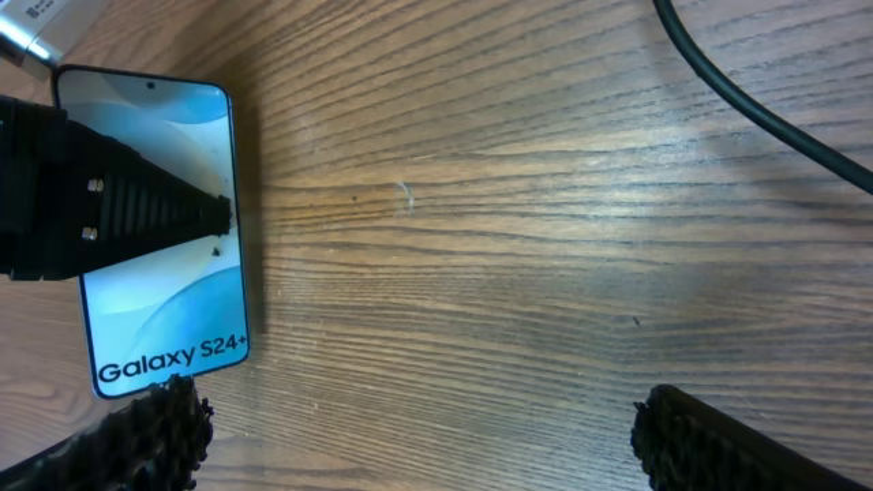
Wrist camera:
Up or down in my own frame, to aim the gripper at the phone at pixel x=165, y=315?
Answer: down
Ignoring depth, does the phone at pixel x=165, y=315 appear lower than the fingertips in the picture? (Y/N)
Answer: N
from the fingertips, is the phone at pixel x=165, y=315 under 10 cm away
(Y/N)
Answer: N
